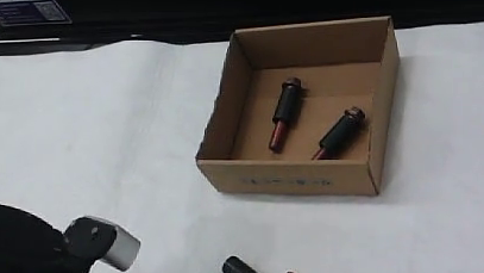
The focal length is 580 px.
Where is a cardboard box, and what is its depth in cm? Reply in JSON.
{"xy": [346, 61], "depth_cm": 57.4}
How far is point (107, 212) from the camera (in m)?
0.58
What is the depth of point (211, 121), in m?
0.53
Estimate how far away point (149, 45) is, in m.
0.68
